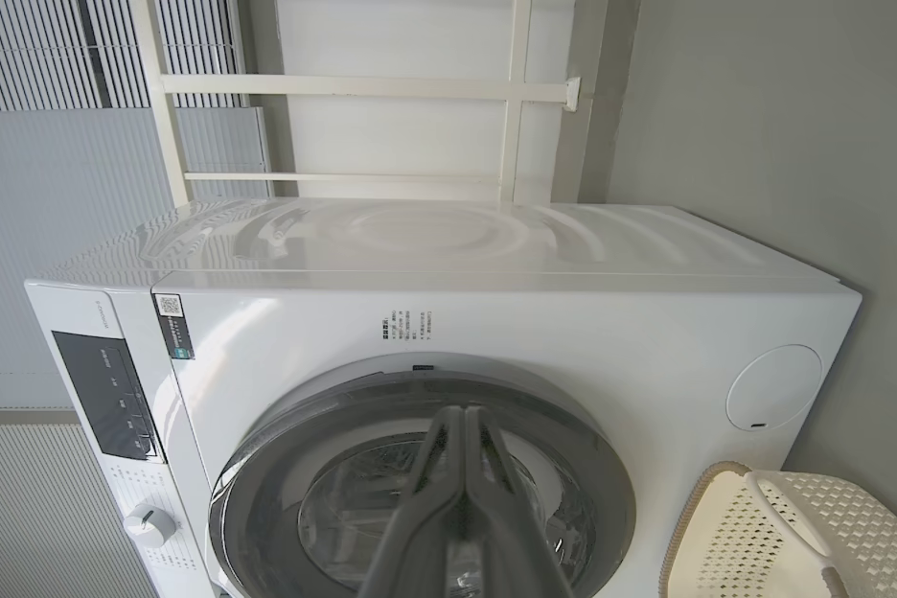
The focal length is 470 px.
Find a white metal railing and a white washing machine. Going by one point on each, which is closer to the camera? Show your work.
White metal railing: at (393, 87), depth ≈ 92.4 cm
White washing machine: at (269, 332), depth ≈ 42.2 cm
Compare the depths: 42.2 < 92.4
Answer: white washing machine
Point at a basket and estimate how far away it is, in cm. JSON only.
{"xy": [806, 587], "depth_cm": 53.8}
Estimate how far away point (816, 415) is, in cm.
49.7
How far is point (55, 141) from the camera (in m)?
1.007
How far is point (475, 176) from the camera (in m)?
1.054
